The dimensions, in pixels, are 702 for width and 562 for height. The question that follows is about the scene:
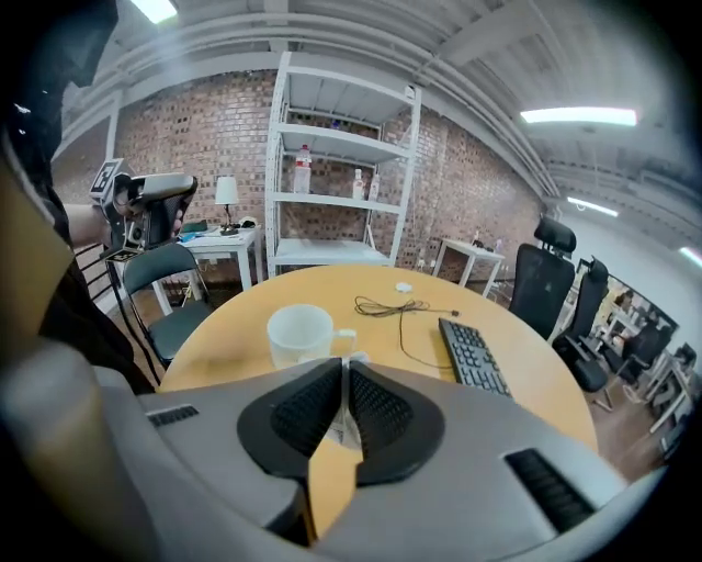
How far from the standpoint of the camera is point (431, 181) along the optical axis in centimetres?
168.0

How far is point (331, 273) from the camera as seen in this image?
0.614m

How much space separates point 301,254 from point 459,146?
2315 millimetres

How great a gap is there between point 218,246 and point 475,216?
3.025 meters

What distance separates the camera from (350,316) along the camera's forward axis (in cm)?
39.8

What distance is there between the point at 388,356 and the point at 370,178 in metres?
1.711

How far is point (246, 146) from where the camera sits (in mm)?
1125

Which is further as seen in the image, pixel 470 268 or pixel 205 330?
pixel 470 268

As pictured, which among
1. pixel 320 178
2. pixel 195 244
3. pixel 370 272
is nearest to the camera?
pixel 370 272

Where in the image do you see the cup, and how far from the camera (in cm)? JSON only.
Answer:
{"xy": [298, 332], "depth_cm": 25.2}

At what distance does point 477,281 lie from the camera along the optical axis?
2701mm

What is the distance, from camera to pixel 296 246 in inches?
52.22

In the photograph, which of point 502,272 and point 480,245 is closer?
point 480,245

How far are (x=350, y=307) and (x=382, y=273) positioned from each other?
289mm

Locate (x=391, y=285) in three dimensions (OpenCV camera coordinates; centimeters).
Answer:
(14.7, 2.2, 57.5)

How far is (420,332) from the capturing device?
0.369 m

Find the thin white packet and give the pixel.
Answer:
[354,357]

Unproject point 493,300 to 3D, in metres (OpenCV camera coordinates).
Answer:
(2.276, 0.325, 2.140)

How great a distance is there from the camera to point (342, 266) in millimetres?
697
